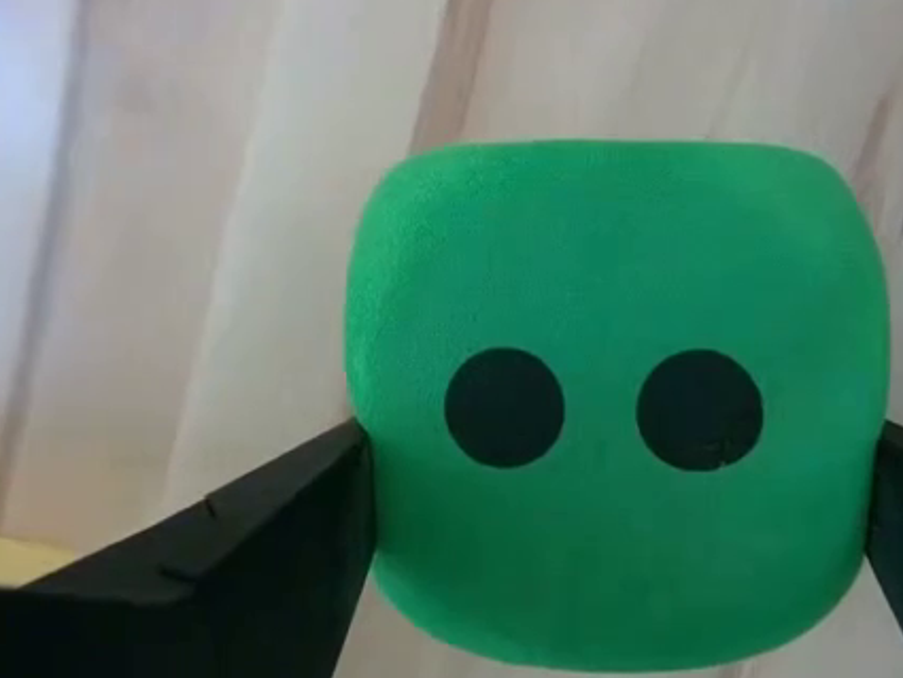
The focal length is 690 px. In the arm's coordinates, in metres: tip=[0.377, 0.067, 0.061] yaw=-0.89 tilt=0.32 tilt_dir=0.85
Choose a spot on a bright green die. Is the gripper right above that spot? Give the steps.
Bright green die: pixel (612, 430)
Going straight down, the gripper lands at: (620, 438)
Error right in the image ≈ -0.001 m
Error up in the image ≈ 0.003 m
Image right, in the arm's axes = (cos(yaw), sin(yaw)) = (cos(-0.89), sin(-0.89)) = (0.629, -0.777)
Image up, in the arm's axes = (-sin(yaw), cos(yaw)) = (0.777, 0.629)
Move = error right × image right + error up × image up = -0.001 × (0.629, -0.777) + 0.003 × (0.777, 0.629) = (0.002, 0.003) m
Target = tip + move = (0.377, 0.067) + (0.002, 0.003) = (0.379, 0.070) m
Distance to move = √(0.002² + 0.003²) = 0.004 m
Lined up (within 0.02 m)? 0.004 < 0.02, so yes
